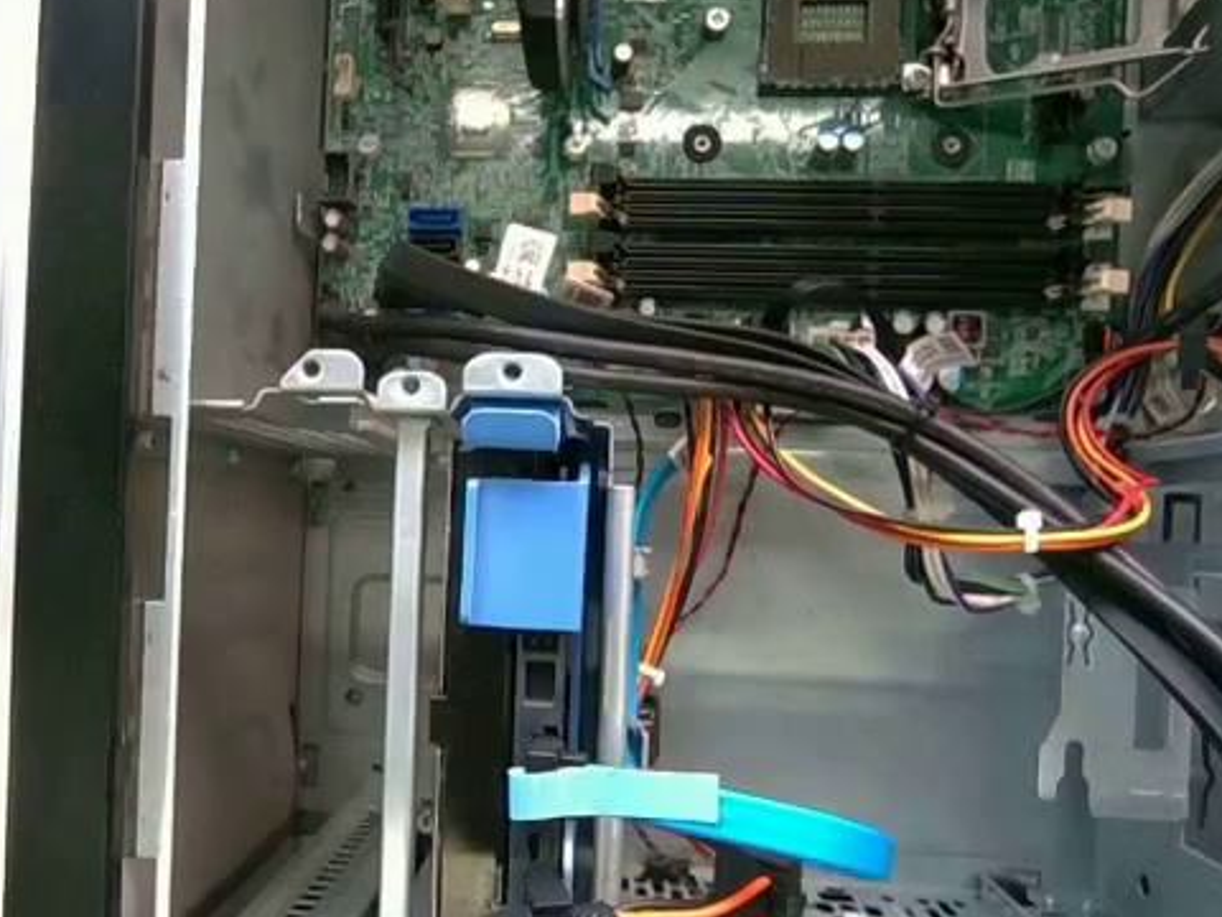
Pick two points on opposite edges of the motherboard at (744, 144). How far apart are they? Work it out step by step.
True size ≈ 24.6 cm
Edge pixels: (326, 126), (1127, 161)
Size in the image = sqrt((1127 - 326)^2 + (161 - 126)^2) = 802 px
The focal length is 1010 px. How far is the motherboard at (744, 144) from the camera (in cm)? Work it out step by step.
Distance from the camera = focal length * true size / size in the image = 1010 * 24.6 / 802 = 31.0 cm
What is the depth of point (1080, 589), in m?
0.23
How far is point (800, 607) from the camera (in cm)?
32.6
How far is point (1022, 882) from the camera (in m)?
0.31
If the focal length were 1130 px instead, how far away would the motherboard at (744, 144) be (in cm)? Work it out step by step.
Distance from the camera = focal length * true size / size in the image = 1130 * 24.6 / 802 = 34.7 cm
